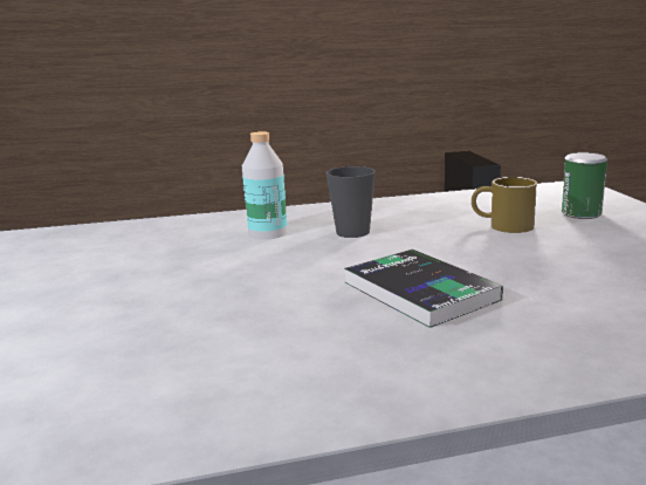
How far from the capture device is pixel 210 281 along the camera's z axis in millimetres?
930

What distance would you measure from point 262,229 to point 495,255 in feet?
1.298

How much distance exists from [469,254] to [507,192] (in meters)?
0.150

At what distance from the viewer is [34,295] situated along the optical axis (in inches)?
36.12

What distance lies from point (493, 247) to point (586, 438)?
1301 millimetres

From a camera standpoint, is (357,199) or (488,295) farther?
(357,199)

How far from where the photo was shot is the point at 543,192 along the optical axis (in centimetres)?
130.6

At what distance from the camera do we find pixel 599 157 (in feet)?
3.605

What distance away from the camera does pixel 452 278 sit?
0.832 meters

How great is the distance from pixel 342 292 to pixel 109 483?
16.20 inches

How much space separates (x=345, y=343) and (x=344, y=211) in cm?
38.1

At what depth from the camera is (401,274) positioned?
0.854m

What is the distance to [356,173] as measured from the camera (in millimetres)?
1115

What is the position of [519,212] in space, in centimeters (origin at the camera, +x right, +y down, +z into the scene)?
(33.5, -5.1, 105.1)

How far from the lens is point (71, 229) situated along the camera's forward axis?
1.218 meters

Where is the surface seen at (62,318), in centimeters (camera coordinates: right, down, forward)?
(-32.9, 9.6, 84.0)

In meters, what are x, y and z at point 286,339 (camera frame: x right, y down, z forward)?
(-0.042, 0.113, 0.745)

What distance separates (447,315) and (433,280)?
0.256ft

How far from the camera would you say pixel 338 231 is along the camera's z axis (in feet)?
3.586
